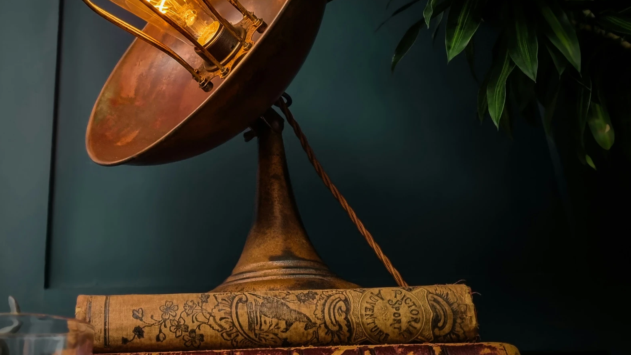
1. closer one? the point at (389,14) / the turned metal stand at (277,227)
the turned metal stand at (277,227)
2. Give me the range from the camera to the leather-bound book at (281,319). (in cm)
39.1cm
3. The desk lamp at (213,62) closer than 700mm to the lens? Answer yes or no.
yes
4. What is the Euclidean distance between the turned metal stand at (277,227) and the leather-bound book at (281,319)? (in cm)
8.0cm
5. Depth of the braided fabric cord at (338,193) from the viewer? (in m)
0.481m
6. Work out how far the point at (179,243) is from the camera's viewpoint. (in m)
0.572m
